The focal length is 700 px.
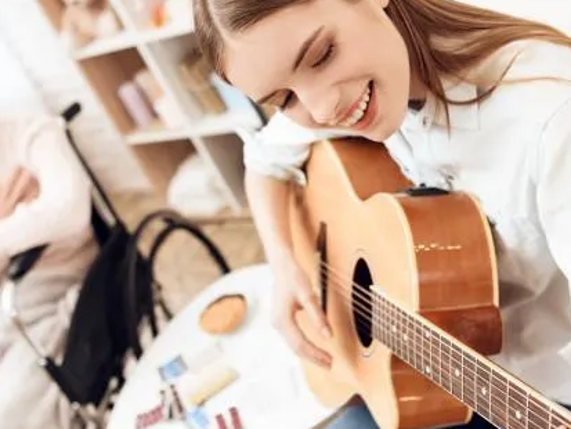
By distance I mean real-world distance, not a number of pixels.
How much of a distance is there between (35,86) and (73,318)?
1749mm

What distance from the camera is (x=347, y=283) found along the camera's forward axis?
100cm

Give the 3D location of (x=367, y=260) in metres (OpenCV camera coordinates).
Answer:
(0.11, 0.06, 0.92)

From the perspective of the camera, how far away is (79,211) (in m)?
1.43

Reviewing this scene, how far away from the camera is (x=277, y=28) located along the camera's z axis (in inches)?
25.5

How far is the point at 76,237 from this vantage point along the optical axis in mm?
1546

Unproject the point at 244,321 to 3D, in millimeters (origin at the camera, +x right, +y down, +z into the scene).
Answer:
(-81, 209, 1360)

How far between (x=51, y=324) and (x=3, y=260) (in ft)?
0.63

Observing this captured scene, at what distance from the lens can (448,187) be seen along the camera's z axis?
86 centimetres

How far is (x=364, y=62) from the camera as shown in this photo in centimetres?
67

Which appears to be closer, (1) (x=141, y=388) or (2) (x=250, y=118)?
(1) (x=141, y=388)

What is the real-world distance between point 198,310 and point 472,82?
2.87 ft

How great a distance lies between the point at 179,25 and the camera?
6.51 feet

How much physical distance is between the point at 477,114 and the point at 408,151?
168 mm

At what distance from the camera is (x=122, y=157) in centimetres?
290

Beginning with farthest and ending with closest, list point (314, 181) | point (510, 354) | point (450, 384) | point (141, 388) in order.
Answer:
point (141, 388) > point (314, 181) > point (510, 354) > point (450, 384)

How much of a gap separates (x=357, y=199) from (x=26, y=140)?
87 cm

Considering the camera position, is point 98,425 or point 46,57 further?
point 46,57

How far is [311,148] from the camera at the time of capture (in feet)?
3.65

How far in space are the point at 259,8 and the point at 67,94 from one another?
7.66 ft

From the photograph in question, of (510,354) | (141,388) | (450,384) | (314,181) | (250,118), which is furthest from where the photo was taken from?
(250,118)

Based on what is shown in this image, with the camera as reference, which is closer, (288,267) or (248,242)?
(288,267)

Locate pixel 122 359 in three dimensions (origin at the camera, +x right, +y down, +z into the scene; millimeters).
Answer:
(-350, 310, 1495)
